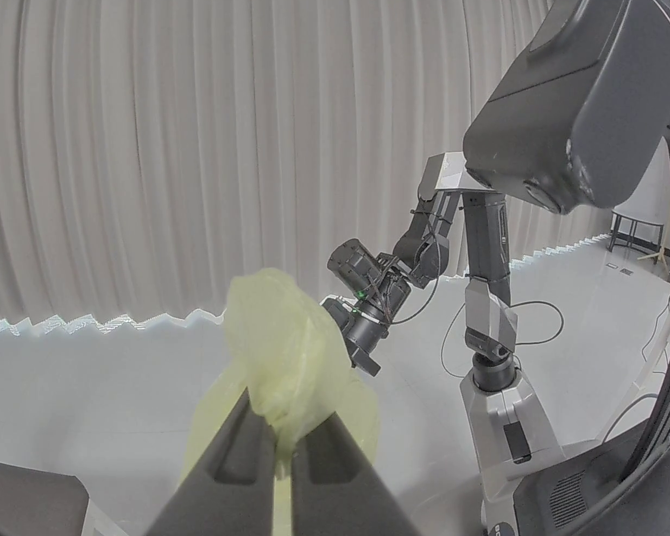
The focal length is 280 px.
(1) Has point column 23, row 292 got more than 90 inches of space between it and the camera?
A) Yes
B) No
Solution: B
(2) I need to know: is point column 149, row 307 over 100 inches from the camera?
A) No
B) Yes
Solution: A
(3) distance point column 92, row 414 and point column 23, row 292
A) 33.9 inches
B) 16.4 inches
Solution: A
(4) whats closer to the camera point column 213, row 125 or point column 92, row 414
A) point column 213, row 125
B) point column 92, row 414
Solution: B
